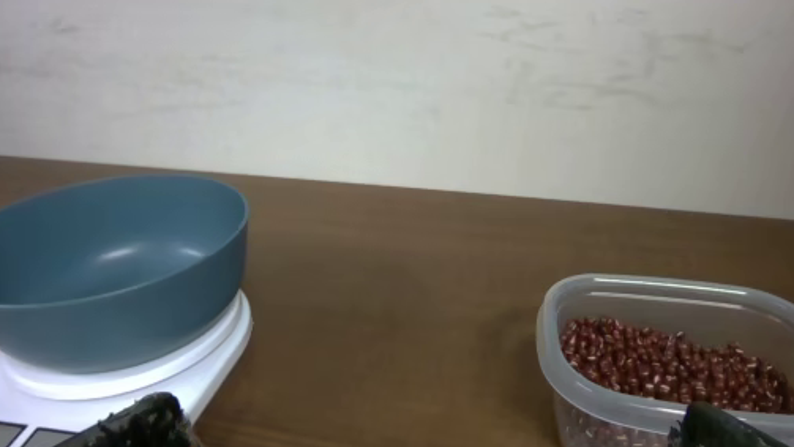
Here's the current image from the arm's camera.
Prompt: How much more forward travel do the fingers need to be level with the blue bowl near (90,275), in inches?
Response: 9.9 in

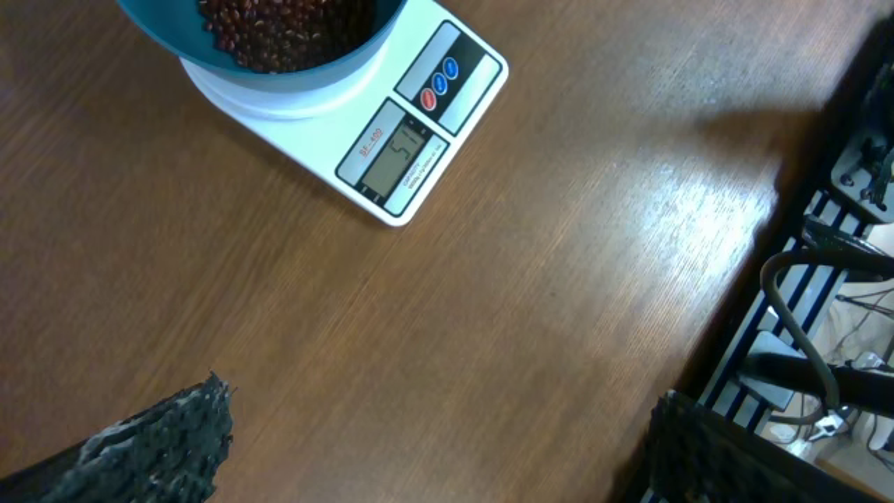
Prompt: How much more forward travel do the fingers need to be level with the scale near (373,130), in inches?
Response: 9.9 in

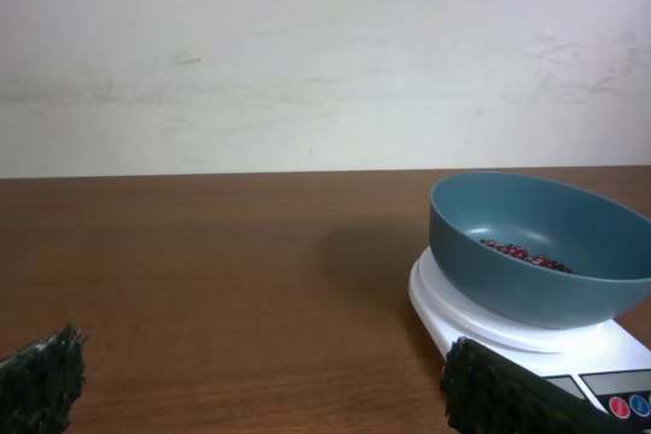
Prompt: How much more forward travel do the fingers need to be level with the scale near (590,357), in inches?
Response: 5.6 in

